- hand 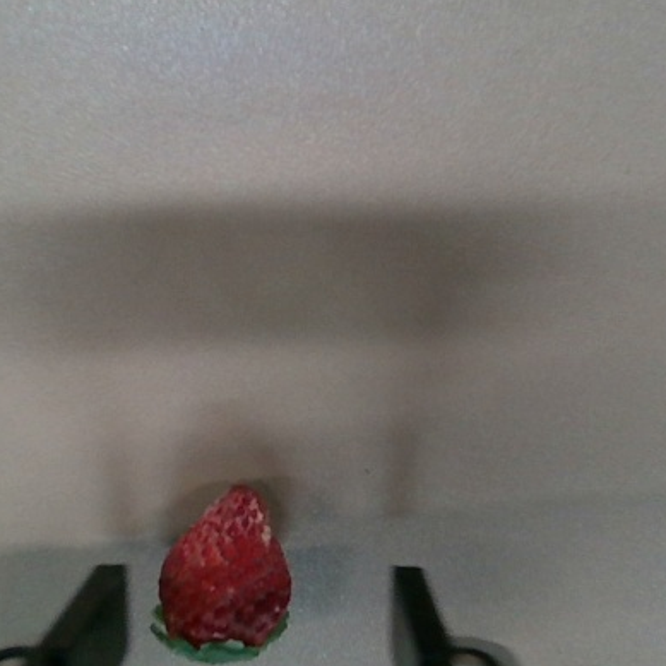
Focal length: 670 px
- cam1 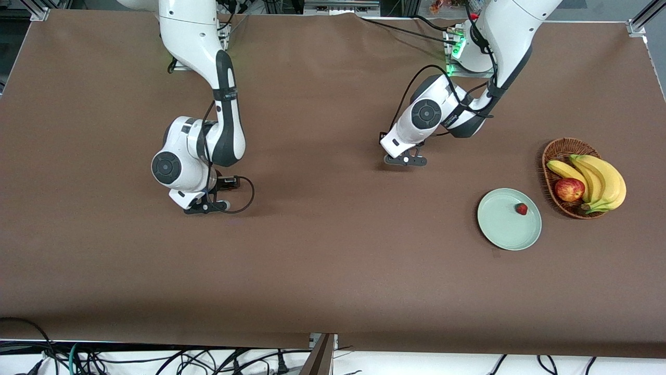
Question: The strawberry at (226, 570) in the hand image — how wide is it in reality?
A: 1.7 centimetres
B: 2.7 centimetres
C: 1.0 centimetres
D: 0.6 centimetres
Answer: B: 2.7 centimetres

